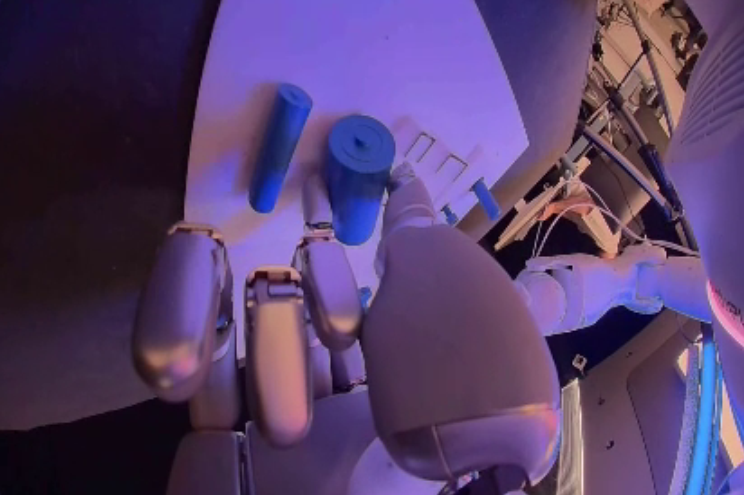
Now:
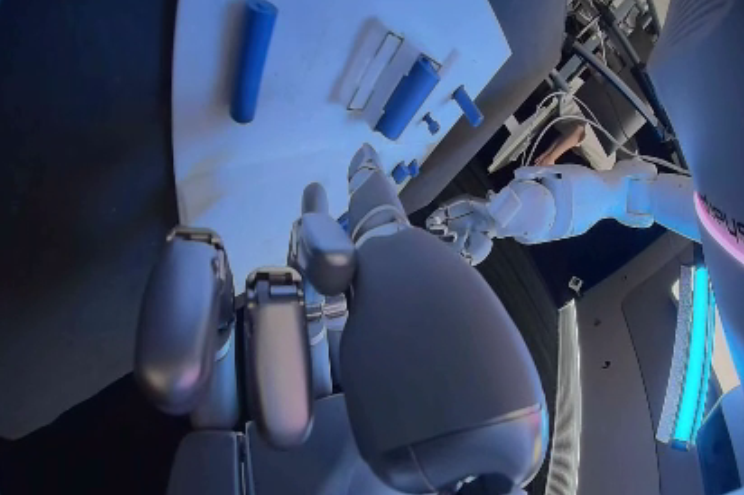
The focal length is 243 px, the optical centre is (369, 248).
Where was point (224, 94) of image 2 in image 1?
[245, 181]
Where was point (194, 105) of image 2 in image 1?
[211, 187]
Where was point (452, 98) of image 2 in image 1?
[471, 190]
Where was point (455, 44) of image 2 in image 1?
[479, 140]
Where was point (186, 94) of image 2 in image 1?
[204, 175]
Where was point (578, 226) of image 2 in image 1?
[589, 316]
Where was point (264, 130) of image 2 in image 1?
[283, 219]
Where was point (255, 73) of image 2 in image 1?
[281, 168]
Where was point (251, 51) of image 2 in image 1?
[280, 145]
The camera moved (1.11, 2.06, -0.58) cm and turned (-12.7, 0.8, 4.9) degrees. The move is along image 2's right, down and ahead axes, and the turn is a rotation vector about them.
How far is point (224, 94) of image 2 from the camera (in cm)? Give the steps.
In image 1: (245, 181)
Lens distortion: too large to triangulate
Depth by eye ≈ 10.4 cm
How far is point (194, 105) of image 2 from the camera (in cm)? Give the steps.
In image 1: (211, 187)
Lens distortion: too large to triangulate
Depth by eye ≈ 9.6 cm
